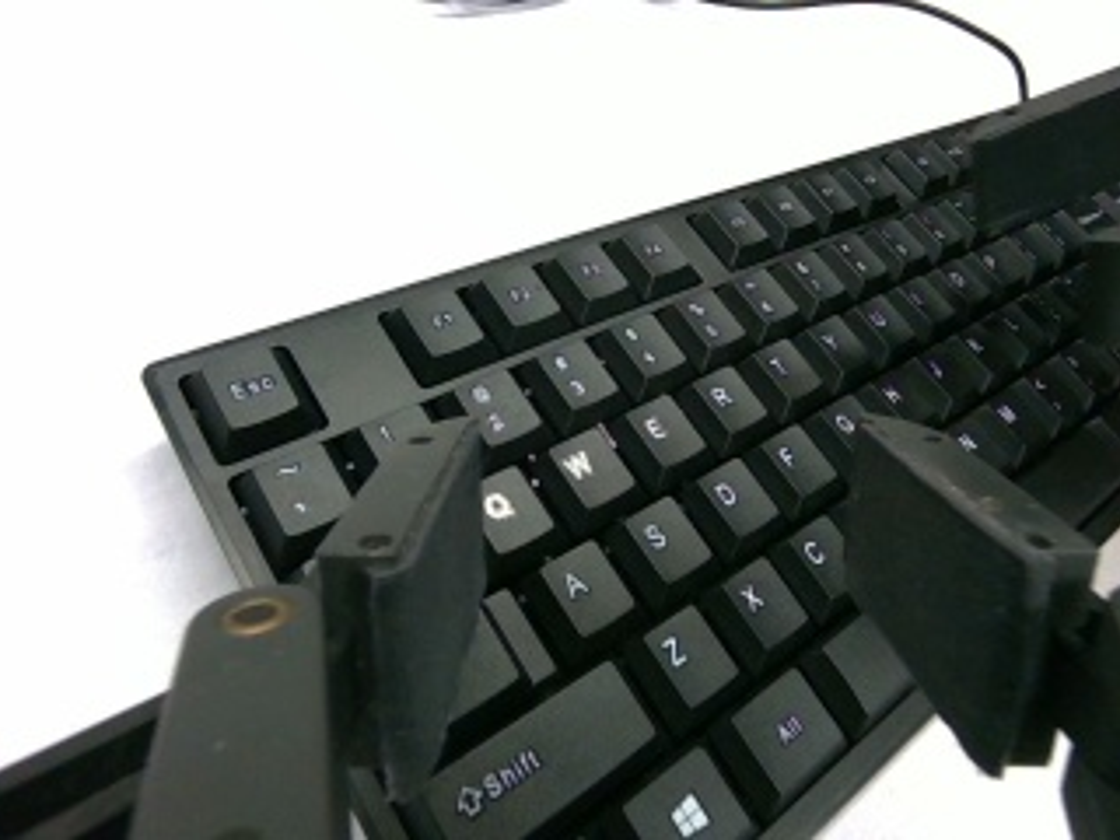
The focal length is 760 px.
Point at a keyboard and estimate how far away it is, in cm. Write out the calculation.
Pixel: (670, 355)
Edges: (686, 205), (860, 781)
Size in pixels = sqrt((860 - 686)^2 + (781 - 205)^2) = 602 px
Real size ≈ 13.6 cm
Depth = focal length * real size / size in pixels = 760 * 13.6 / 602 = 17.2 cm
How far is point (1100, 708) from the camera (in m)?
0.063
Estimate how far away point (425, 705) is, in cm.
7.6
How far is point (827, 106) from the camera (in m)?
0.287
